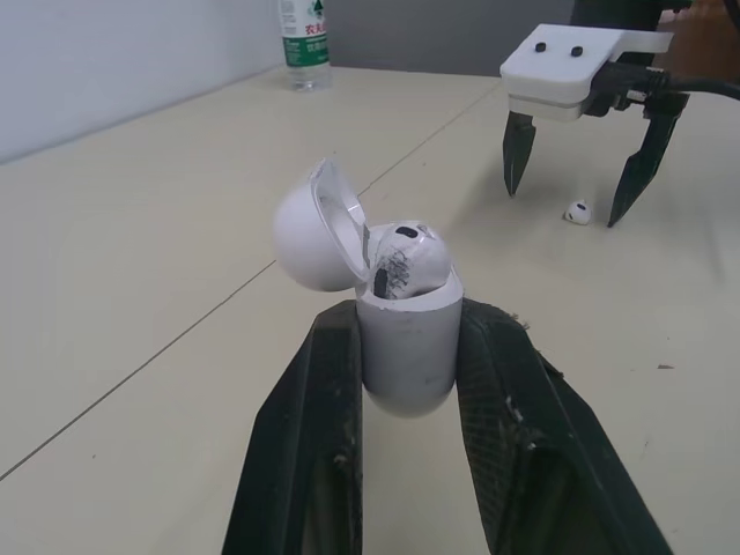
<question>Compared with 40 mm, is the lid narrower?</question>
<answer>Yes.</answer>
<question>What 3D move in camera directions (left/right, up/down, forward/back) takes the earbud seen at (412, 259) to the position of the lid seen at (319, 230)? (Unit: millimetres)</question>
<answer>16 mm to the left, then 5 mm up, then 1 mm back.</answer>
